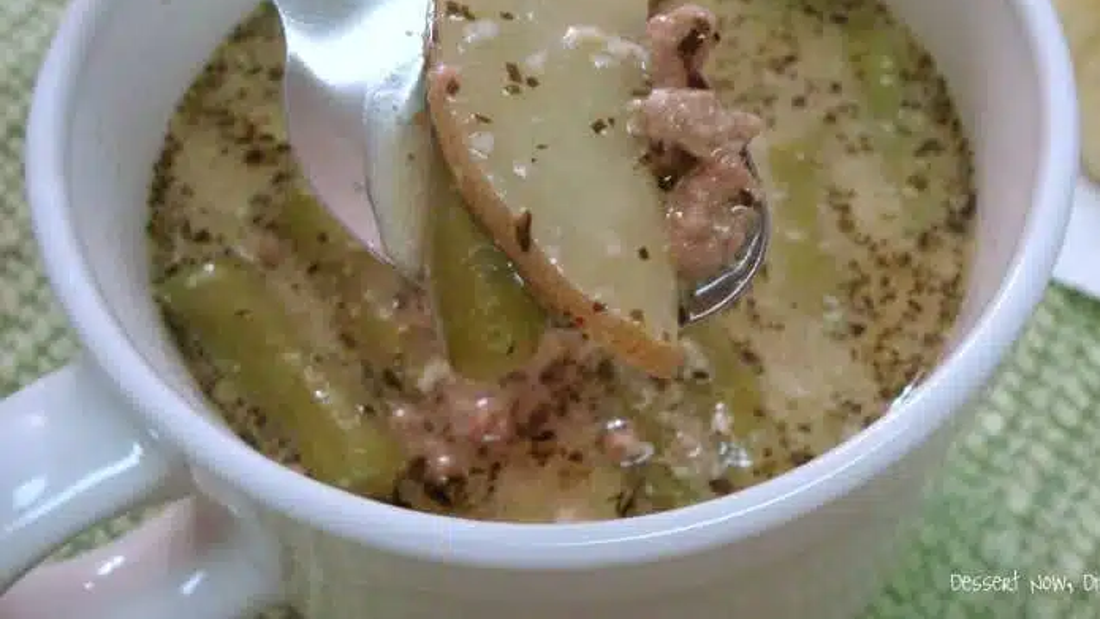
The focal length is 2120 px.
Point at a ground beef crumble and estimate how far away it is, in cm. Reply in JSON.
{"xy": [697, 144], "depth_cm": 22.3}
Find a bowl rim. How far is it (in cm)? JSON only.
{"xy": [635, 529], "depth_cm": 18.5}
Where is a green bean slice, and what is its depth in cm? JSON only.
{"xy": [284, 375], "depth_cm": 23.4}
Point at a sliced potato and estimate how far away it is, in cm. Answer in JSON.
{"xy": [561, 89], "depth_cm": 22.0}
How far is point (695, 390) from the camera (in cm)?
23.3
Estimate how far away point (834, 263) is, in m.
0.24
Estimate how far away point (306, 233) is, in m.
0.25
